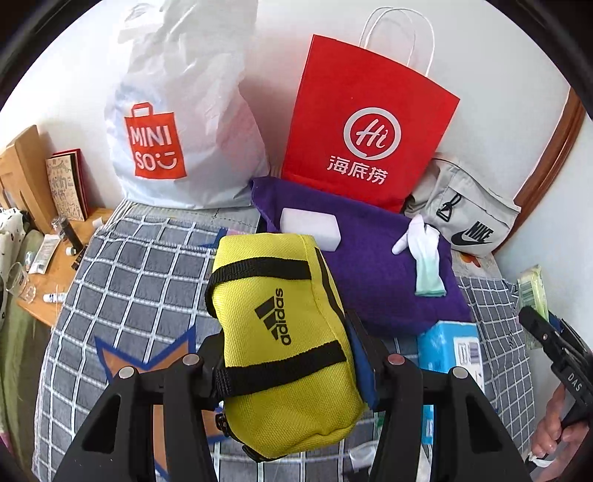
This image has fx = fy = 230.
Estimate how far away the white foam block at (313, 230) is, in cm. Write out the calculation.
Physical size ≈ 8.4 cm
Endpoints: (280, 225), (340, 234)
Apparent size = √((340 - 280)² + (234 - 225)²) = 61 px
Depth = focal length × physical size / apparent size = 230 × 8.4 / 61 = 31.7 cm
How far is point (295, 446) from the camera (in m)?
0.063
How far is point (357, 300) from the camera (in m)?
0.289
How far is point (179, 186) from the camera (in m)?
0.259
